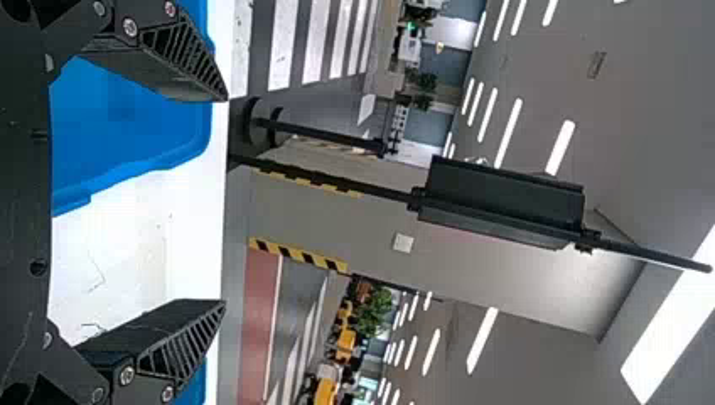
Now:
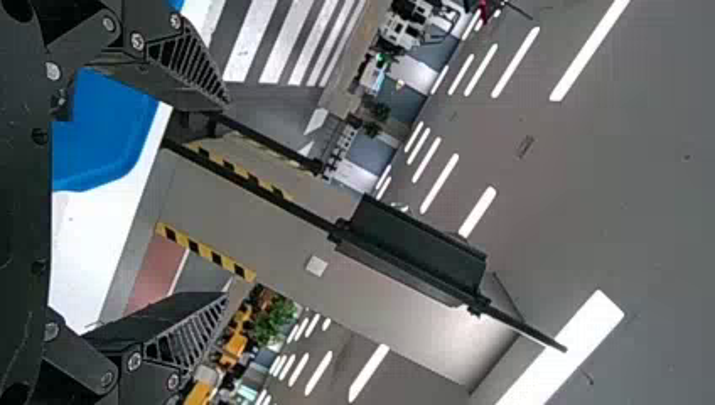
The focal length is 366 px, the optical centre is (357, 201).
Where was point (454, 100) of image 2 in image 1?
[501, 44]
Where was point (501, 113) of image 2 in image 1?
[558, 39]
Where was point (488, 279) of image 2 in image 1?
[590, 216]
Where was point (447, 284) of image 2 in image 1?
[546, 226]
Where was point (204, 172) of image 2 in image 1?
[276, 179]
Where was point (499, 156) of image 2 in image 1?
[569, 84]
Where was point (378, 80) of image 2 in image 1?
[416, 49]
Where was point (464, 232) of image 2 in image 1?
[550, 172]
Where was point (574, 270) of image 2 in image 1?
[696, 181]
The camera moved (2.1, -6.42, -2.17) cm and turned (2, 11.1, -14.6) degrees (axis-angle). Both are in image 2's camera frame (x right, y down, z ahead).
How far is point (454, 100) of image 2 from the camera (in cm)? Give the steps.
In image 1: (501, 44)
Lens distortion: small
Without the rotation = (501, 44) rotated by (-2, -11.1, 14.6) degrees = (454, 97)
Shift in y = 97 - 100 = -3 px, too small to triangulate
Depth: about 927.2 cm
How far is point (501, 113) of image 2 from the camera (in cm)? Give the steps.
In image 1: (558, 39)
Lens distortion: small
Without the rotation = (558, 39) rotated by (-2, -11.1, 14.6) degrees = (501, 109)
Shift in y = 109 - 113 = -4 px, too small to triangulate
Depth: about 558.6 cm
